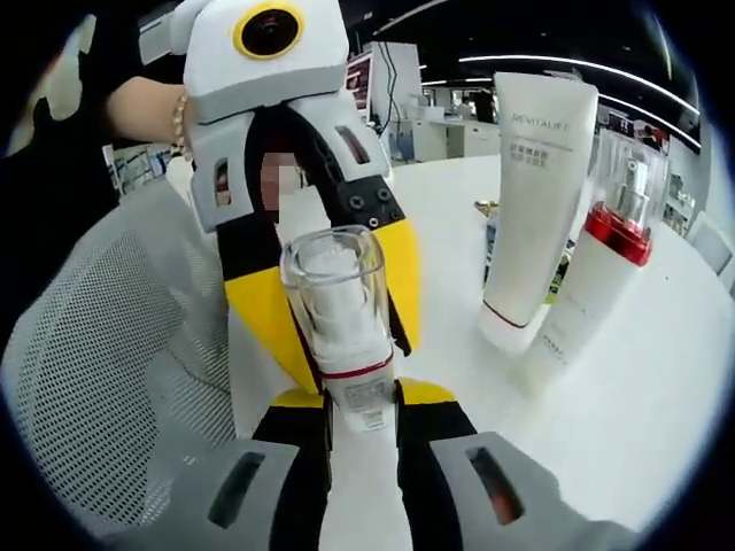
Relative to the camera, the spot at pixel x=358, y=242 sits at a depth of 7.3 cm.
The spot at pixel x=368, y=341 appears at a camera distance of 7.6 cm.
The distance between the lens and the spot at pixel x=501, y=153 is 10.9 cm.
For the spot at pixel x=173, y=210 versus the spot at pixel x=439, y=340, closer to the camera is the spot at pixel x=439, y=340.
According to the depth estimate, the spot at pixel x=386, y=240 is 8.7 cm from the camera.
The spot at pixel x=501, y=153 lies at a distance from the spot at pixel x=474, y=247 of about 18.5 cm.
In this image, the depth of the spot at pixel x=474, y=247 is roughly 28.1 cm.
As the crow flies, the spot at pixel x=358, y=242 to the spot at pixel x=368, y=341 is 3.1 cm.
